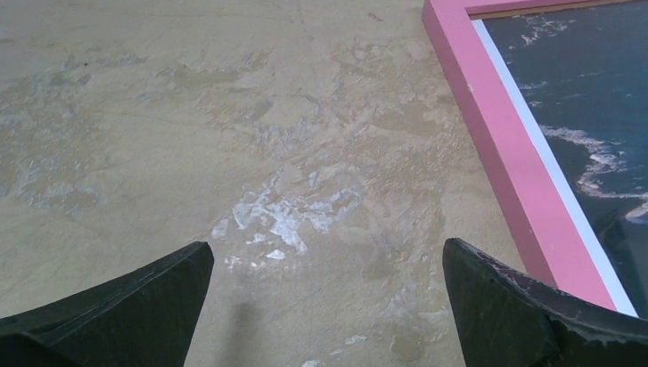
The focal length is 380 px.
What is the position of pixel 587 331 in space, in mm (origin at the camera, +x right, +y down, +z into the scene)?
(44, 25, 61)

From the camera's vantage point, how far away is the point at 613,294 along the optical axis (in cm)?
16.2

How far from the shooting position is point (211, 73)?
253 millimetres

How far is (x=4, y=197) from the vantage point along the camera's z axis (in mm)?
214

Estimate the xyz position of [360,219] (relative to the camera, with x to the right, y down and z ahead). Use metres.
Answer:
(0.019, 0.019, 0.197)

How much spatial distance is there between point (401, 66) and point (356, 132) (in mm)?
62

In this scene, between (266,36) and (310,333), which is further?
(266,36)

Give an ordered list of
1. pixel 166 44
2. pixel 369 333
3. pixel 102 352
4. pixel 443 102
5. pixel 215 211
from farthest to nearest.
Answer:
pixel 166 44 > pixel 443 102 > pixel 215 211 > pixel 369 333 > pixel 102 352

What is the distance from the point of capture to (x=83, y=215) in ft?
0.676

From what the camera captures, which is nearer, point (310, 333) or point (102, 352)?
point (102, 352)

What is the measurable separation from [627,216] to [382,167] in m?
0.124

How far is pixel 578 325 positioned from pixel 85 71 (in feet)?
0.972

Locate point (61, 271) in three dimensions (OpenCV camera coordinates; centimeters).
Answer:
(-12.6, 4.2, 19.1)

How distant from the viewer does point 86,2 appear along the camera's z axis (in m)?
0.295

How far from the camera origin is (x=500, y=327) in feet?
0.309

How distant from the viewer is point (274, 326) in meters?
0.173

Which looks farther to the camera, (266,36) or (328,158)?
(266,36)

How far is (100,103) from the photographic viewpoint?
0.244m

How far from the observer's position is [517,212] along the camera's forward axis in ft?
0.595

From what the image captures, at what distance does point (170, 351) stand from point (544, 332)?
101mm

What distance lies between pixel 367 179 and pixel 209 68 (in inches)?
5.18

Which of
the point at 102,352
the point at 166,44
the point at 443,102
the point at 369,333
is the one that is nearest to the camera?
the point at 102,352

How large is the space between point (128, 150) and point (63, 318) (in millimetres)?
165
